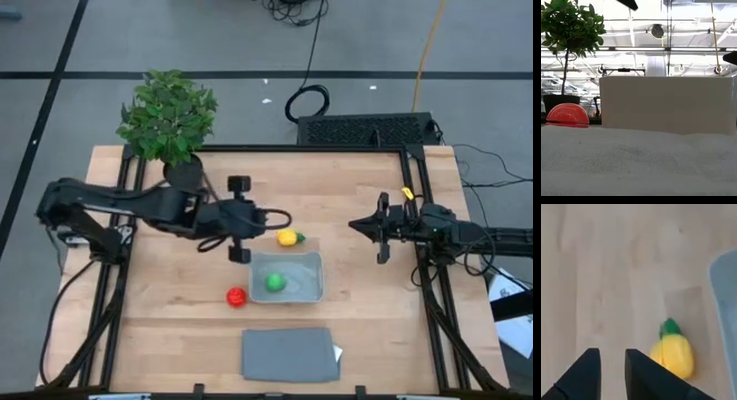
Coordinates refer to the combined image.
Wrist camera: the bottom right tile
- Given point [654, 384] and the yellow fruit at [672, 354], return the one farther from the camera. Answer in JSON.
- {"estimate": "yellow fruit at [672, 354]"}
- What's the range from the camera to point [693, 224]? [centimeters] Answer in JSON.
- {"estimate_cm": 44.3}
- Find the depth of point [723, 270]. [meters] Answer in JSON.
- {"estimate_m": 0.355}
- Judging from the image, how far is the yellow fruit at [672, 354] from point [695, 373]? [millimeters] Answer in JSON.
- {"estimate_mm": 48}
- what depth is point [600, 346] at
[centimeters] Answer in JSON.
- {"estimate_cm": 42.6}
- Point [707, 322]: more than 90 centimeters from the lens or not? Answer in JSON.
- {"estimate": false}
